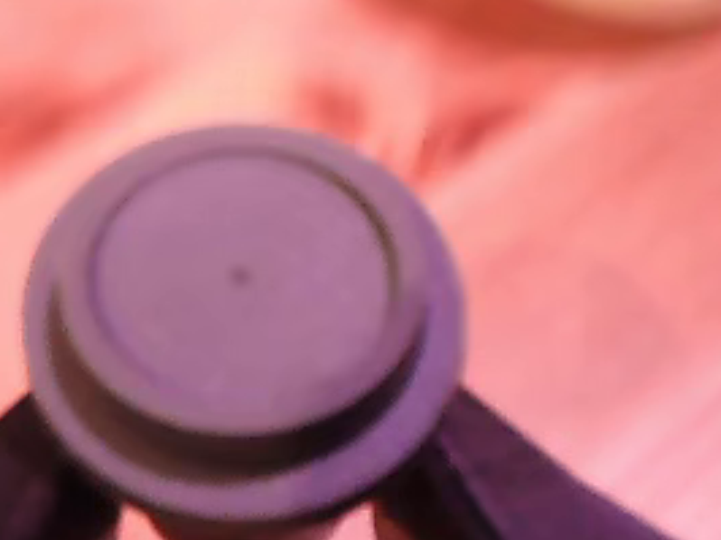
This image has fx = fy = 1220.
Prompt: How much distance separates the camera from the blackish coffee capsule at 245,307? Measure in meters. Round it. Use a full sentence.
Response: From where the picture was taken, the blackish coffee capsule at 245,307 is about 0.09 m away.

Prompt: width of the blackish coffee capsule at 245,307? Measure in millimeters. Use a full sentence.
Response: The span of the blackish coffee capsule at 245,307 from edge to edge is 33 mm.

